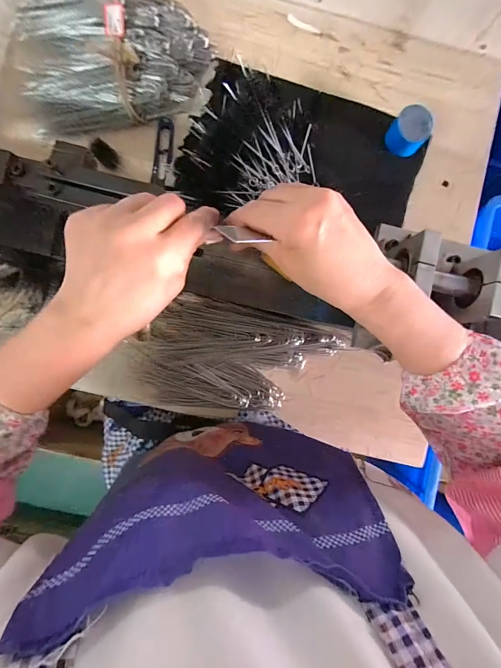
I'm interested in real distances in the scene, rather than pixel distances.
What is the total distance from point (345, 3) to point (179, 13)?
0.753ft

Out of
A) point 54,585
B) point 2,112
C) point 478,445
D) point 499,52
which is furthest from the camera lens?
point 499,52

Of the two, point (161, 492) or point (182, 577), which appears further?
point (161, 492)

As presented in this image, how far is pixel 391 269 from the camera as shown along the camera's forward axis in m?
0.24

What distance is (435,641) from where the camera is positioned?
0.16m

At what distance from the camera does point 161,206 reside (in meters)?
0.22

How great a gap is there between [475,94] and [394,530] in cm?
58.7

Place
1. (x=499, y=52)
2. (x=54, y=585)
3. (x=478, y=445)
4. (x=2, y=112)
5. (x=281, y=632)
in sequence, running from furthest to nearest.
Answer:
(x=499, y=52) > (x=2, y=112) > (x=478, y=445) > (x=54, y=585) > (x=281, y=632)

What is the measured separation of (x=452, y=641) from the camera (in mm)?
158

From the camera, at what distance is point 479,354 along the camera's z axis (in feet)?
0.78

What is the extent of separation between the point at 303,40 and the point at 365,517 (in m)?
0.59

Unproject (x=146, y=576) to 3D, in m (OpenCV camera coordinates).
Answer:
(-0.053, 0.123, 0.164)

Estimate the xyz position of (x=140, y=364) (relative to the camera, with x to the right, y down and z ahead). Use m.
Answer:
(-0.147, 0.041, 0.432)

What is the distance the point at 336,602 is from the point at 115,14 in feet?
1.99

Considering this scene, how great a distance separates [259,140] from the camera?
0.39 m

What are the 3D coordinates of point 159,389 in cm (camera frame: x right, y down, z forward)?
(-11.9, 7.3, 42.4)

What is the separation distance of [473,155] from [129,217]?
50.8 centimetres

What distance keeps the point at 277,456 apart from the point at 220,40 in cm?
52.9

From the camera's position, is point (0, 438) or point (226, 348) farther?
point (226, 348)

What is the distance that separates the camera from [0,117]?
41.4 cm

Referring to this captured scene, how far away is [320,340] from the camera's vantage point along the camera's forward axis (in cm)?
43.8

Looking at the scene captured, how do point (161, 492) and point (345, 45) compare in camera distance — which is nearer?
point (161, 492)

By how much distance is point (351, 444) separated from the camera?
449 mm
